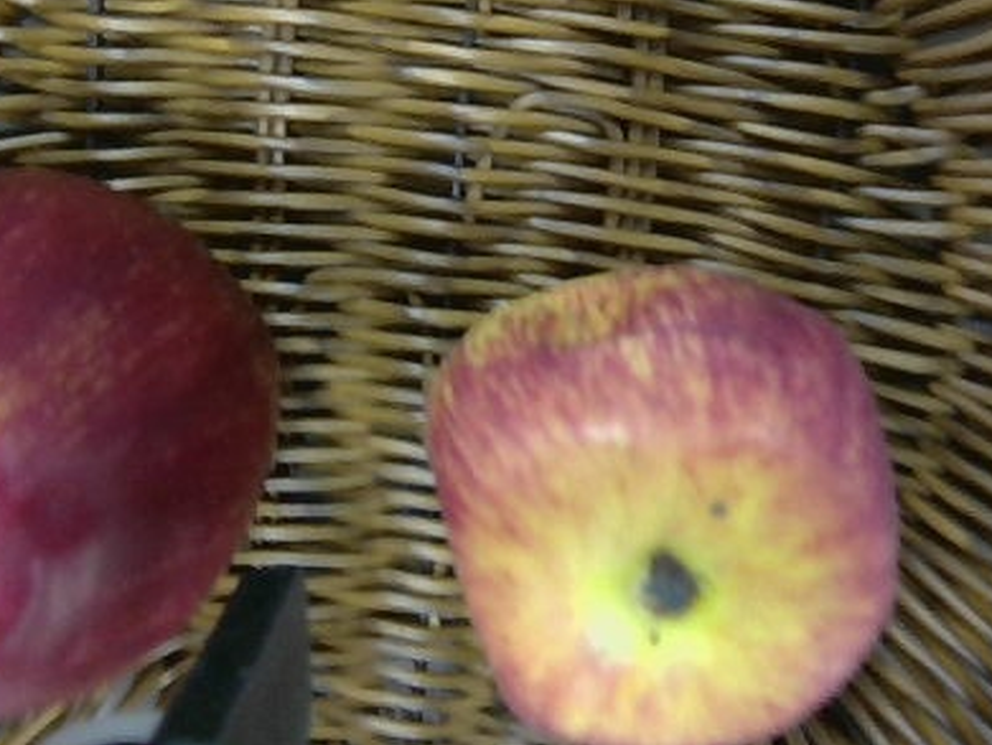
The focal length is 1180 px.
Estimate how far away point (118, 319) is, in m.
0.155
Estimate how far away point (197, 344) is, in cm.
16.3
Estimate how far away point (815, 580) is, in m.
0.147
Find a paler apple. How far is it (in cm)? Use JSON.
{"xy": [662, 512], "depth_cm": 14.4}
